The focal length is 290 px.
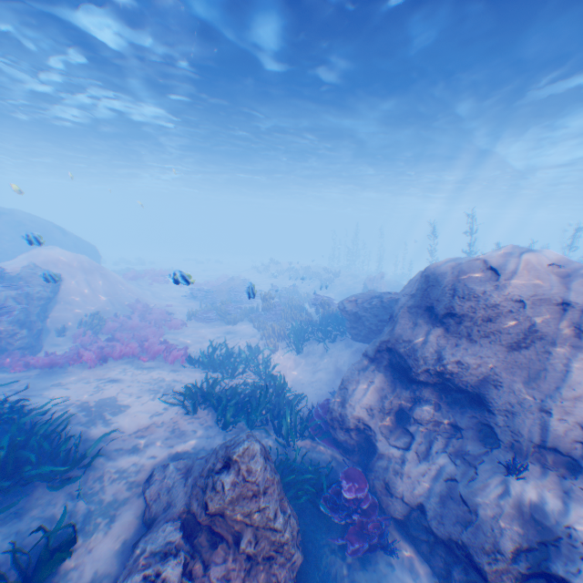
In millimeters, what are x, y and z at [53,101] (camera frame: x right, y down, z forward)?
(-14262, -11372, 17453)

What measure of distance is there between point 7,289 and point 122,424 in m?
10.3

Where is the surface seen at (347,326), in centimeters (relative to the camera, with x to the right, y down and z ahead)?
(260, 163, 1351)

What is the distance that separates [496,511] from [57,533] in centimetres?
730

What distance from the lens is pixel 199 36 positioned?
10820 millimetres

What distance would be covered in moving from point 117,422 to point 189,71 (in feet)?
47.7

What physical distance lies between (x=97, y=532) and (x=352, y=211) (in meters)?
79.0

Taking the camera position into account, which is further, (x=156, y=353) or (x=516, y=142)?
(x=516, y=142)

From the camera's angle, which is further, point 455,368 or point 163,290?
point 163,290

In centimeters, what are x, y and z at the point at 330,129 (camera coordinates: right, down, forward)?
(258, -1076, 1939)

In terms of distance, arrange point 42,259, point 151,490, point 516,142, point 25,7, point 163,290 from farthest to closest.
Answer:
point 163,290
point 516,142
point 42,259
point 25,7
point 151,490

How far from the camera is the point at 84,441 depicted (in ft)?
23.2

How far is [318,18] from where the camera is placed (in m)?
9.56

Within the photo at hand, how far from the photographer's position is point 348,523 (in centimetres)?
645

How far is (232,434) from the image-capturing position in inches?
322

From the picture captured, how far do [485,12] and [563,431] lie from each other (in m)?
11.7

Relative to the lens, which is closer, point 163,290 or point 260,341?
point 260,341

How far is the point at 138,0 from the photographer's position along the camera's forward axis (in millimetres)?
9242

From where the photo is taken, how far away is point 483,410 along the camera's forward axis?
634 cm

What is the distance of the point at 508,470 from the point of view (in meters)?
5.21

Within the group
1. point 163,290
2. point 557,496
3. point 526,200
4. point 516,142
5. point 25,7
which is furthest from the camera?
point 526,200

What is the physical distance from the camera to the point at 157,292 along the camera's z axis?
2328 cm

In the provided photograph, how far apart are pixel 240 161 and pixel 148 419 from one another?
2720 centimetres
